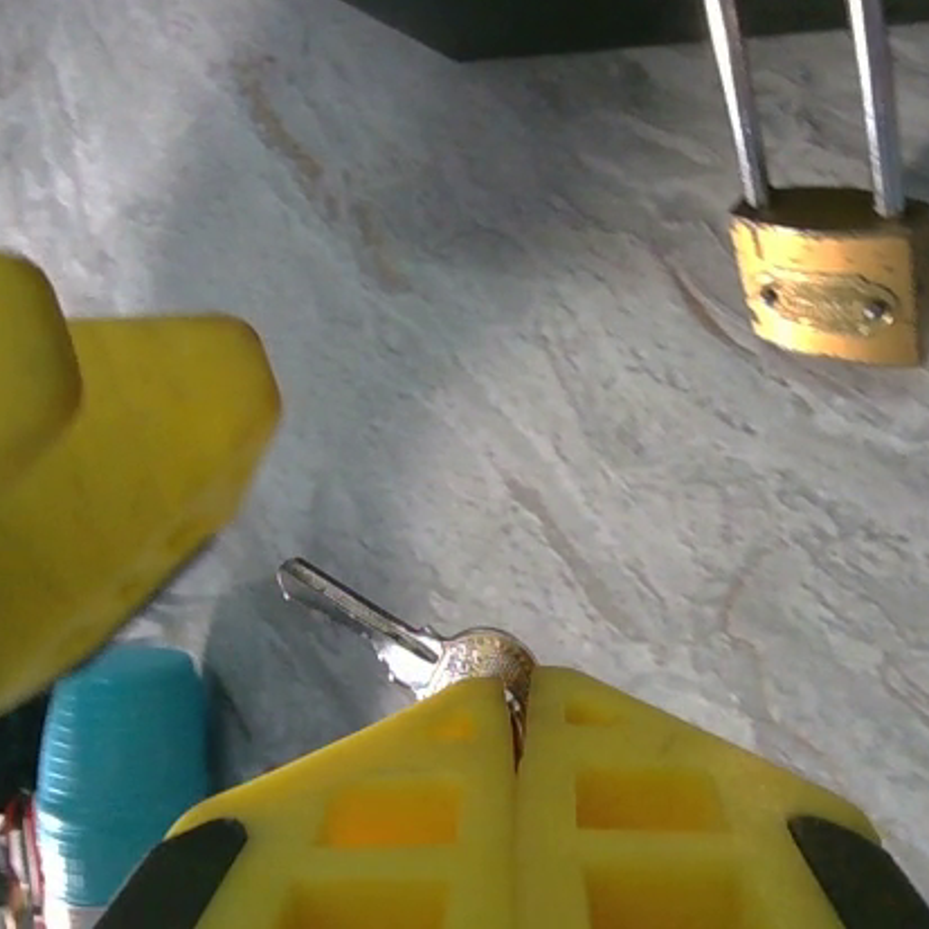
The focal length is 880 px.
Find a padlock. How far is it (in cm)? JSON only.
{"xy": [835, 264], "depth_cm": 13.1}
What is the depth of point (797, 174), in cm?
16.0
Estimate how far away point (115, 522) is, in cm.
11.6
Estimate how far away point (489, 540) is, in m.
0.201
